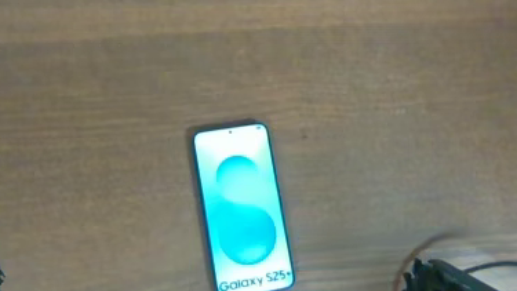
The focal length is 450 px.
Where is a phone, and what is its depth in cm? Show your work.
Position in the image: (248, 246)
Edges: (204, 217), (282, 203)
Apparent size = √((282 - 204)² + (217 - 203)²) = 79 px
Real size ≈ 7.6 cm
Distance = focal length · real size / apparent size = 450 · 7.6 / 79 = 43.3 cm
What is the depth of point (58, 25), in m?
0.436
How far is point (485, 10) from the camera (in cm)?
52.2
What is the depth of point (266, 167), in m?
0.434
